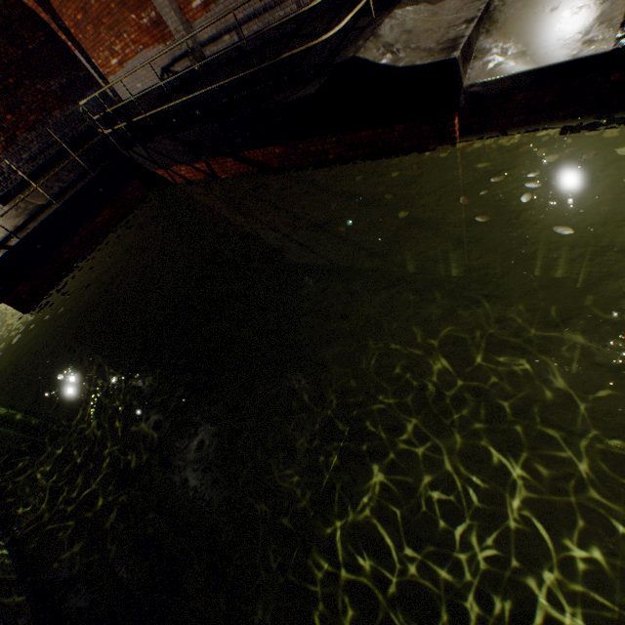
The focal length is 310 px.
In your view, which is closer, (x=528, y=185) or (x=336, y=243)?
(x=528, y=185)

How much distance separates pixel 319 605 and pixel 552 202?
25.3ft

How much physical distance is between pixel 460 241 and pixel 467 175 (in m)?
1.33

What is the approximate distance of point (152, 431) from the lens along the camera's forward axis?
906 centimetres

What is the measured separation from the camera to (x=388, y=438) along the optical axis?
6555mm

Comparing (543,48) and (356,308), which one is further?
(356,308)

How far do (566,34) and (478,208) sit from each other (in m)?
2.38

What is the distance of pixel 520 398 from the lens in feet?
19.0

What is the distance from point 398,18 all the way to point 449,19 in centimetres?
75

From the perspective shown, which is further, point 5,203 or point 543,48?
point 5,203

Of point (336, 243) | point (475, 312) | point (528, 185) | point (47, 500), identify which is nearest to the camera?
point (528, 185)

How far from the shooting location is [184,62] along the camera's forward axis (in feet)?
27.3

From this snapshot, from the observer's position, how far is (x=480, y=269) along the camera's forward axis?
22.0ft

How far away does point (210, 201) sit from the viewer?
905cm

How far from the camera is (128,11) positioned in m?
7.84

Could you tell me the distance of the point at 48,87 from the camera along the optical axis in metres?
9.20

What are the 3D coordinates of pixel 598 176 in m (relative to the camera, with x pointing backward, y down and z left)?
(-4.36, -1.90, -3.98)

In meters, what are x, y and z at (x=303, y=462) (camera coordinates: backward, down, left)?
(-6.96, 3.34, 0.21)

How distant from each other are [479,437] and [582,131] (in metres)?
5.04

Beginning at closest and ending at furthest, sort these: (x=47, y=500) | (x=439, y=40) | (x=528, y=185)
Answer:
(x=528, y=185) < (x=439, y=40) < (x=47, y=500)

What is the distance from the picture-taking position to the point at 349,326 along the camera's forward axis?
8266 millimetres

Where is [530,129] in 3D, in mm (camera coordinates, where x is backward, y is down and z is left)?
(-4273, -2504, -2985)

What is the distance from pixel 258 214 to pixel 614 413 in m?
8.44
